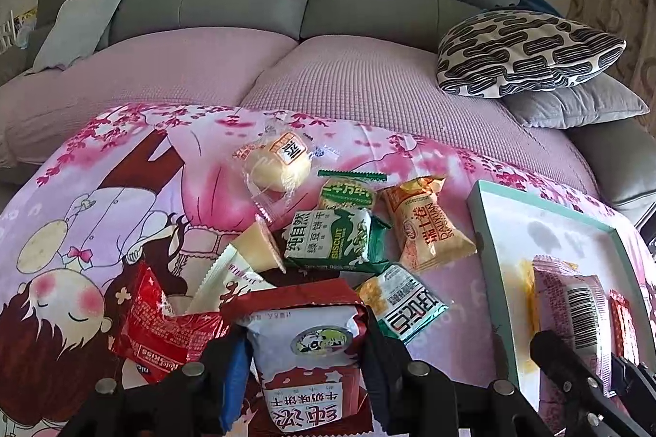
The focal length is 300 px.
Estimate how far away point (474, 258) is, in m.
0.240
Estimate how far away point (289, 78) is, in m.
0.456
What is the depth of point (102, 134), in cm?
31.6
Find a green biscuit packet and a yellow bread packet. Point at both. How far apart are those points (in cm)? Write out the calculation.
Green biscuit packet: pixel (323, 238), depth ≈ 20.6 cm
Yellow bread packet: pixel (430, 240), depth ≈ 20.9 cm
Offset in the image plane ≈ 8.2 cm
Depth offset = 20.9 - 20.6 = 0.3 cm
Straight-line distance = √(offset in the image plane² + depth offset²) = √(8.2² + 0.3²) = 8.2 cm
